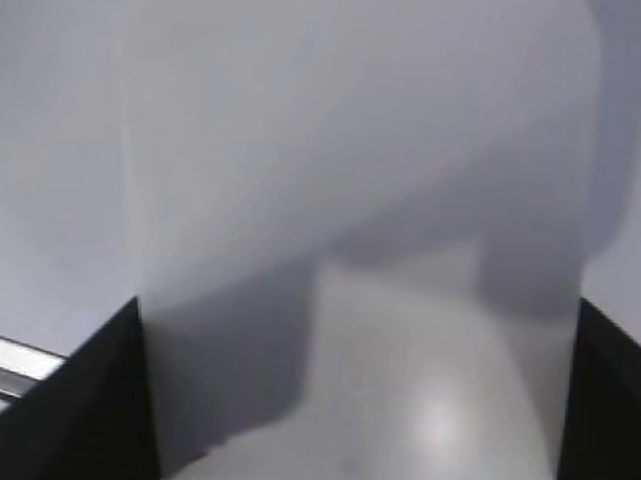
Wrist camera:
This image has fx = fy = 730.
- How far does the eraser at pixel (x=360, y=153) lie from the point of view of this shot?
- 3.7 inches
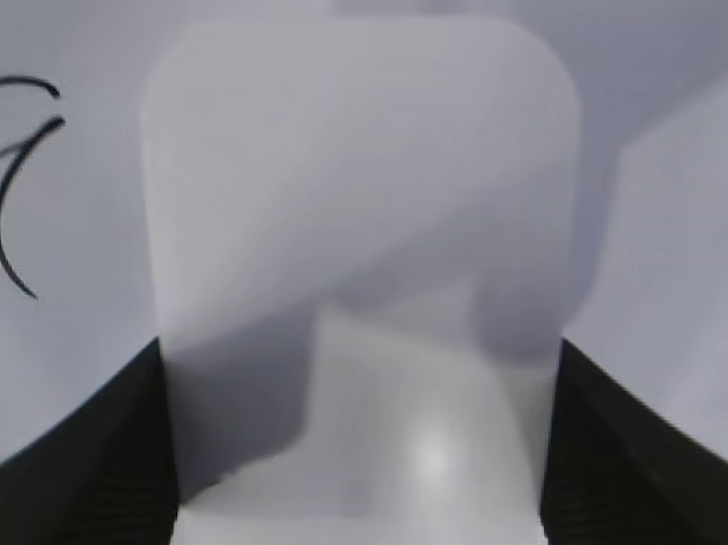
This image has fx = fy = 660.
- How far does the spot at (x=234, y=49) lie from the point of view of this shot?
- 3.5 inches
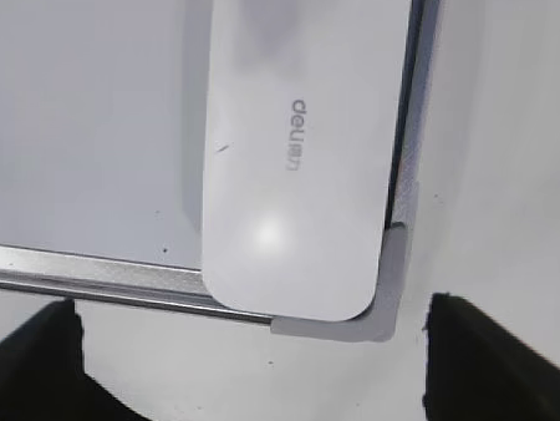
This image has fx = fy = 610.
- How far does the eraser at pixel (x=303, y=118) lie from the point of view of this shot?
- 7.6 inches
